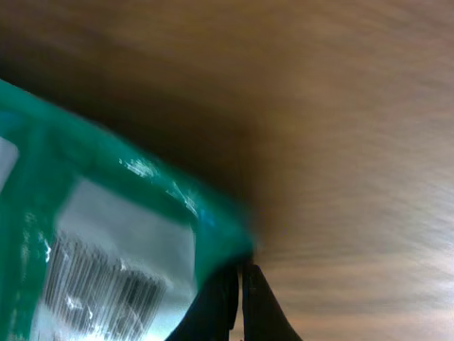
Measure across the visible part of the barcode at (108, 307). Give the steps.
True size ≈ 3.9 cm
Endpoints: (46, 279), (148, 325)
Apparent size = √((148 − 46)² + (325 − 279)²) = 112 px
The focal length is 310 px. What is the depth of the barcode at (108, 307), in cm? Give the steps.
Depth = focal length × true size ÷ apparent size = 310 × 3.9 ÷ 112 = 10.8 cm
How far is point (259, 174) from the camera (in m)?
0.09
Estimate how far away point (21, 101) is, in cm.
9.2
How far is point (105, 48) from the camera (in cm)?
9.1
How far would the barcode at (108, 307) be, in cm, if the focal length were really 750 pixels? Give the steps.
Depth = focal length × true size ÷ apparent size = 750 × 3.9 ÷ 112 = 26.1 cm
